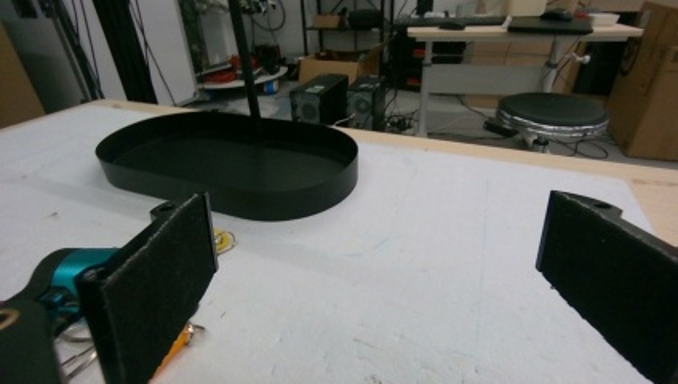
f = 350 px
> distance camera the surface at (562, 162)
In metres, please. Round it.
Along the camera's viewing axis, the surface at (562, 162) is 0.38m out.
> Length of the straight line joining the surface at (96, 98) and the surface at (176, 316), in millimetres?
The Euclidean distance from the surface at (96, 98) to the surface at (176, 316) measures 1434mm.
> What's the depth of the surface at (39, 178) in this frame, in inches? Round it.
From where the picture was taken, the surface at (39, 178) is about 15in away.
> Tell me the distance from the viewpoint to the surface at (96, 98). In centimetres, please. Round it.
The surface at (96, 98) appears at a camera distance of 120cm.
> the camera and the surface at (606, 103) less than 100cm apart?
No.
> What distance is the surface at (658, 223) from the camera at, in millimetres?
The range from the camera to the surface at (658, 223) is 280mm.
